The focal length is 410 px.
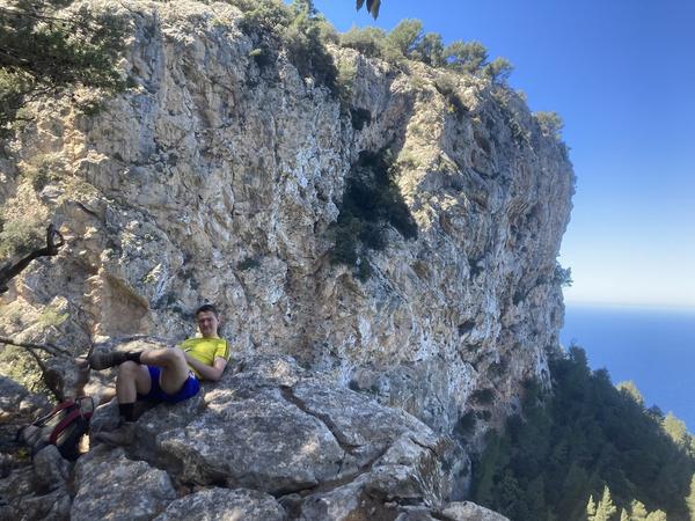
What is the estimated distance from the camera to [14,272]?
6.12 metres

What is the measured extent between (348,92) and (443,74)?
42.3ft

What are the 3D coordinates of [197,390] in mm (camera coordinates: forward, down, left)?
(5102, 1629, 1875)

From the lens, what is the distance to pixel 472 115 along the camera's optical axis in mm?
34031

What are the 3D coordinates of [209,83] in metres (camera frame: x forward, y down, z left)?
(19.78, -8.56, 6.71)

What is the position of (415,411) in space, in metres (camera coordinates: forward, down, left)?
(25.30, 9.37, -4.20)

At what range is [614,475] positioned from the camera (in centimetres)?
3609

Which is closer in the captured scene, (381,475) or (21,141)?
(381,475)

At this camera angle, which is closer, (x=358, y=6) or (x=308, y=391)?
(x=358, y=6)

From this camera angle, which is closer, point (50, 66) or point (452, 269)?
point (50, 66)

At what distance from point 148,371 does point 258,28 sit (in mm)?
23081

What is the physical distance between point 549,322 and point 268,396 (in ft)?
176

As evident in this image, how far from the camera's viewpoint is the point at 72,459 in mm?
4379

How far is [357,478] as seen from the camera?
4.01m

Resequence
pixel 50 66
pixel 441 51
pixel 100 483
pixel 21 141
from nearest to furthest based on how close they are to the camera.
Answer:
pixel 100 483 < pixel 50 66 < pixel 21 141 < pixel 441 51

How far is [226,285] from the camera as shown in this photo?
776 inches

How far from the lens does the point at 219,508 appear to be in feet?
11.7

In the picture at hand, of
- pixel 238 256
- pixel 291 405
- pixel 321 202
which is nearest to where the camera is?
pixel 291 405

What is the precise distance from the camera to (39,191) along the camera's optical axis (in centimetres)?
1507

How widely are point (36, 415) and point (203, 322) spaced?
2.44 metres

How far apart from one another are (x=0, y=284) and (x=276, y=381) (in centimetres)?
439

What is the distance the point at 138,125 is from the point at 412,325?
1832 cm

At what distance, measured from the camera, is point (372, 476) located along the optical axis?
3.96 meters
